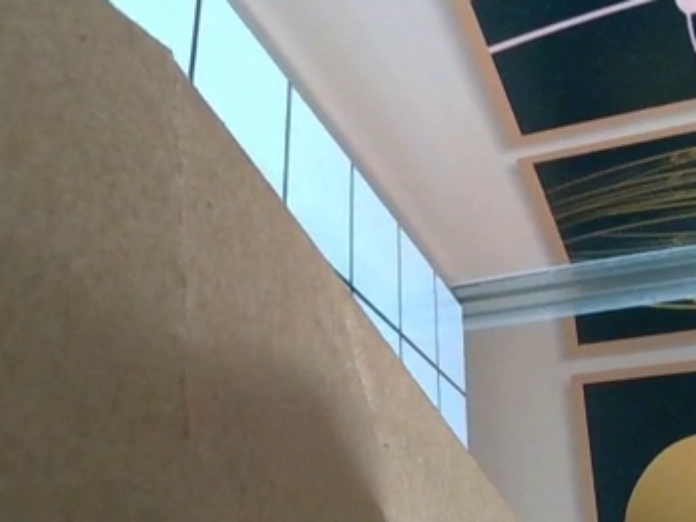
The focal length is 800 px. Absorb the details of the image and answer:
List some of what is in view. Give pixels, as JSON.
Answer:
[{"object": "cardboard wall", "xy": [25, 290]}]

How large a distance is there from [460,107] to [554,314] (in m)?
0.34

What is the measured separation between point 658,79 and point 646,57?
0.090 ft

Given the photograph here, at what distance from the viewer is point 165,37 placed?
373 millimetres

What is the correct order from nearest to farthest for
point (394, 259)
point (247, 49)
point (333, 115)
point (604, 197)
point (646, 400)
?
point (247, 49) < point (333, 115) < point (394, 259) < point (604, 197) < point (646, 400)

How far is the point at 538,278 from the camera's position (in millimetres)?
850

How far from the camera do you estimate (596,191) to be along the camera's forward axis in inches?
27.69

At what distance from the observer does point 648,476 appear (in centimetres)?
75.9

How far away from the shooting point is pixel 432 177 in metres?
0.68

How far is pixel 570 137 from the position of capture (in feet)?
2.07

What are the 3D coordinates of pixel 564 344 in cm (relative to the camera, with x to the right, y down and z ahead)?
(23.3, 9.0, 84.5)

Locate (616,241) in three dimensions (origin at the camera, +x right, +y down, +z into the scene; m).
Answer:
(0.269, -0.019, 0.793)

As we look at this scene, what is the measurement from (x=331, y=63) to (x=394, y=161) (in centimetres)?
13.4

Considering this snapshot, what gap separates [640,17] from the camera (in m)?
0.51

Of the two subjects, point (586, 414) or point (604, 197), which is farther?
point (586, 414)

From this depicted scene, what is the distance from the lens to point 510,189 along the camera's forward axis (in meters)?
0.70

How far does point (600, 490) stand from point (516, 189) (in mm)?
315

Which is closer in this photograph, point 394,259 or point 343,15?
point 343,15
